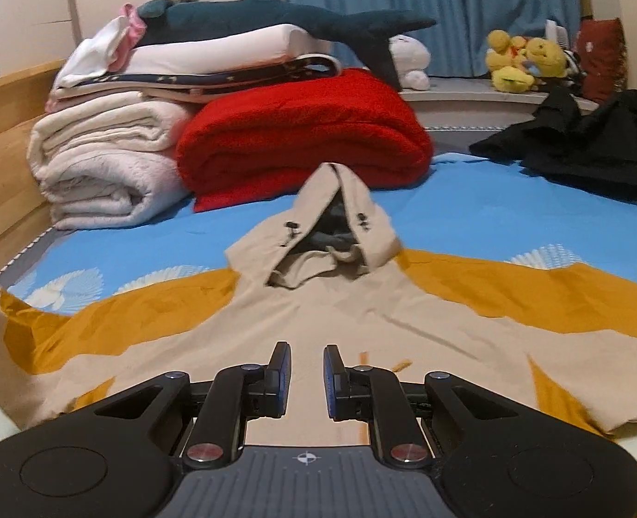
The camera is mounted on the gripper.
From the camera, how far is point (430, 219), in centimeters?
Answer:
approximately 61.2 centimeters
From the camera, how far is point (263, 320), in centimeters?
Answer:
approximately 42.8 centimeters
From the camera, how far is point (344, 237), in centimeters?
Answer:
approximately 51.3 centimeters
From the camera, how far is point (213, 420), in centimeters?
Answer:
approximately 6.7 centimeters
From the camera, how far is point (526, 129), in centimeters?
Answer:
approximately 84.0 centimeters
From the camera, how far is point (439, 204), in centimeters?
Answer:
approximately 65.6 centimeters
